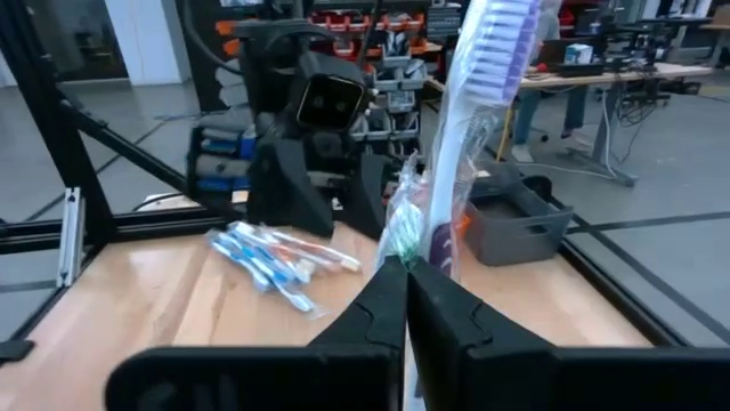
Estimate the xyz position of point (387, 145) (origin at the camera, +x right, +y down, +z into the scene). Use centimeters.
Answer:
(13.0, -38.8, 234.3)

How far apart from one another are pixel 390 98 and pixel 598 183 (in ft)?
5.586

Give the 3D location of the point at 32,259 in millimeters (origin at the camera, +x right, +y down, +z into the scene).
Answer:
(-556, 88, 606)

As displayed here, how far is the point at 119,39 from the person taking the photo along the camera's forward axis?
4.528 metres

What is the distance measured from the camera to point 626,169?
2855 millimetres

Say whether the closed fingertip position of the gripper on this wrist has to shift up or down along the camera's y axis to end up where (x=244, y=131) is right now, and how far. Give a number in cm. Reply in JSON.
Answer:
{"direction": "up", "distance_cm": 7.2}

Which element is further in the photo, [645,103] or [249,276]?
[645,103]

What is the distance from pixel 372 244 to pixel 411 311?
508mm

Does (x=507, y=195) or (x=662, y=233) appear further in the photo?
(x=662, y=233)

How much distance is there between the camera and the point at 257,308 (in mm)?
472

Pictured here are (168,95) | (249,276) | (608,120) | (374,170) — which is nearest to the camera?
(374,170)

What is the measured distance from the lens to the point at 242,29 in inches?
11.95

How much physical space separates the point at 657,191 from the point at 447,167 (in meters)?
3.123

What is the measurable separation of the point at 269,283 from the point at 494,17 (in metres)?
0.461

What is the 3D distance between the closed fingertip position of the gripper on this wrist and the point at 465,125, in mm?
48

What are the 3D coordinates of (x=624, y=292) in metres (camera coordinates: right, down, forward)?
(0.319, 0.106, 0.451)

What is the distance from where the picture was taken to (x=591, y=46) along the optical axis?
7.881 feet

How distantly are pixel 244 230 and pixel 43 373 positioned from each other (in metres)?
0.288

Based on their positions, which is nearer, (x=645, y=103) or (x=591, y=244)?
(x=591, y=244)

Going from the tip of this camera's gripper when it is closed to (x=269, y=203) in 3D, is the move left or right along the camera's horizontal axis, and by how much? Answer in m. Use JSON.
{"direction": "left", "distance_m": 0.078}

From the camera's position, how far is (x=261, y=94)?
32.2 cm

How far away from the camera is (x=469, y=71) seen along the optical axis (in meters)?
0.112

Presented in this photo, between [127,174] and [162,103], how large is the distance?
1820 mm

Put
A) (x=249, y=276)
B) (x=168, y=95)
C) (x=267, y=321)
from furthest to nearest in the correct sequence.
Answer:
(x=168, y=95)
(x=249, y=276)
(x=267, y=321)

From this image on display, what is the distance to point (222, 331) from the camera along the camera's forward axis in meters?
0.441

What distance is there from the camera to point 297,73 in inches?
10.84

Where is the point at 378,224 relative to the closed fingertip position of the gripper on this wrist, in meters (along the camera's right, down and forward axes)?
(-0.003, -0.007, 0.125)
